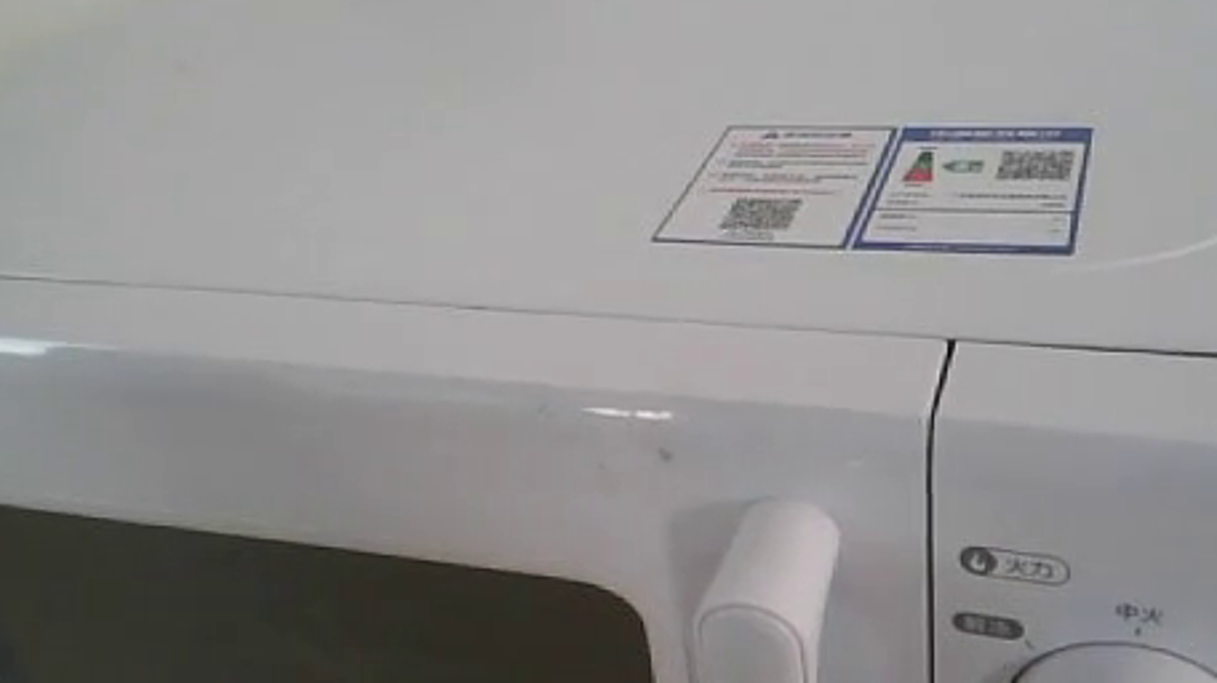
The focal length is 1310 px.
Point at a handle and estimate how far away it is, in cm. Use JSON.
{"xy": [764, 617], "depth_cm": 23.2}
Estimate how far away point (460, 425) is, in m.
0.276
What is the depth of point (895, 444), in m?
0.243
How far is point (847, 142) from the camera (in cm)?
34.8
